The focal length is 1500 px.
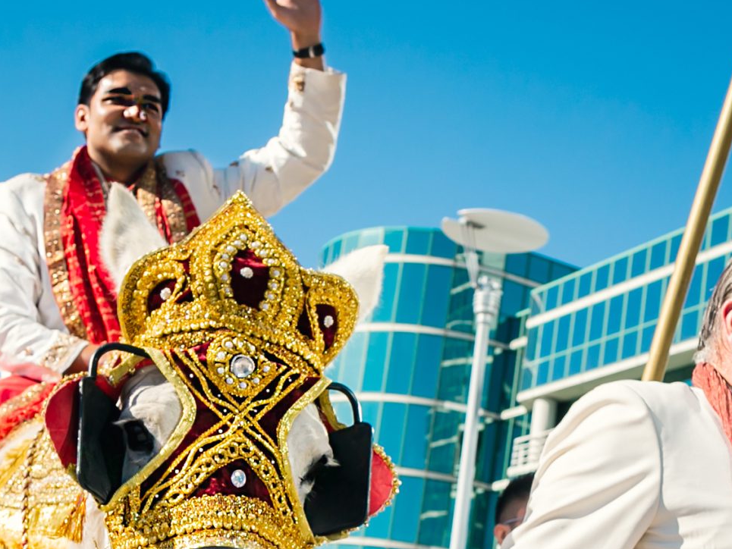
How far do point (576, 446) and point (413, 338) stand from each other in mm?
50971

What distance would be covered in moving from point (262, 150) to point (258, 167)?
9 centimetres

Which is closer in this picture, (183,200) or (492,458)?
(183,200)

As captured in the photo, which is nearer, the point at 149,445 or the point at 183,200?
the point at 149,445

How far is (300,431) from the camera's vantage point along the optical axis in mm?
2971

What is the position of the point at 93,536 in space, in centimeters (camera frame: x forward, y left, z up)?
(322, 58, -56)

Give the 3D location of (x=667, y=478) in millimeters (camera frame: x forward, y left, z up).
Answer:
(2515, -517, -348)

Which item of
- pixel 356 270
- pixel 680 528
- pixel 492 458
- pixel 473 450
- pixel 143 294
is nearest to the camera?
pixel 680 528

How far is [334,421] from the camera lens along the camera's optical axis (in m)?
3.09

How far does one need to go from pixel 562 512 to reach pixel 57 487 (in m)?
1.41

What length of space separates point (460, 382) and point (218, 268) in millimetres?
50338

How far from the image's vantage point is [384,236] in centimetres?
5462

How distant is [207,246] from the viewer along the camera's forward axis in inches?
125

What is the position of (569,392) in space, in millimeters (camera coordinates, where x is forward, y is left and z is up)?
(48078, -6586, -3815)

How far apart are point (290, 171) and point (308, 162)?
60mm

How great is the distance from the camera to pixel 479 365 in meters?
19.2

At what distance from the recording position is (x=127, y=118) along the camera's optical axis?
167 inches

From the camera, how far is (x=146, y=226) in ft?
11.7

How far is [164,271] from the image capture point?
3185mm

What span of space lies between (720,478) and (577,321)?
45664mm

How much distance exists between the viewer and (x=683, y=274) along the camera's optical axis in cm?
315

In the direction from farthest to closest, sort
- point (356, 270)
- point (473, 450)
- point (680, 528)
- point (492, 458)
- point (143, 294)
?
point (492, 458)
point (473, 450)
point (356, 270)
point (143, 294)
point (680, 528)
